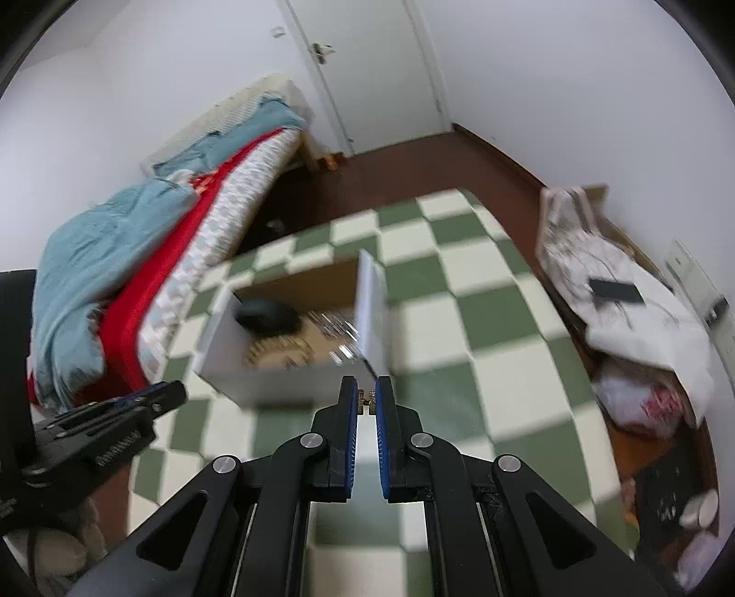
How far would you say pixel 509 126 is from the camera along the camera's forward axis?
1066 mm

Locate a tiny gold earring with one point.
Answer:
[366,400]

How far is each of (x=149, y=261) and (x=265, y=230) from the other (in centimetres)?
105.5

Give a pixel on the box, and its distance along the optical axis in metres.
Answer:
[370,303], 0.235 metres

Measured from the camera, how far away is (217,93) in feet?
4.894

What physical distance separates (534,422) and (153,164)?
295.9cm

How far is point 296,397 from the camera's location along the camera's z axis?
25.8 centimetres

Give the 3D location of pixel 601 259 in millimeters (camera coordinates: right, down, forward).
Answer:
(605, -136, 531)

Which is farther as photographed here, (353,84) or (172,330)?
(353,84)

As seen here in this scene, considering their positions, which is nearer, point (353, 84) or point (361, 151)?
point (353, 84)

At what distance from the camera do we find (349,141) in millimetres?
1988

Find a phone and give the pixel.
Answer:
(616,290)

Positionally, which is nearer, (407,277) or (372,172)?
(407,277)

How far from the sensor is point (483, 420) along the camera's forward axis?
0.674 ft

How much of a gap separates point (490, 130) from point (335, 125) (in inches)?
47.23

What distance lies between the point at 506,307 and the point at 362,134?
220.6 centimetres

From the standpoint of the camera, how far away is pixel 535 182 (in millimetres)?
1051

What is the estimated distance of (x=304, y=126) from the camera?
5.373ft

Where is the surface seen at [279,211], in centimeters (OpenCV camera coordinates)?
(-57.9, -66.8, 174.5)

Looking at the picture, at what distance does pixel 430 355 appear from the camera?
261mm
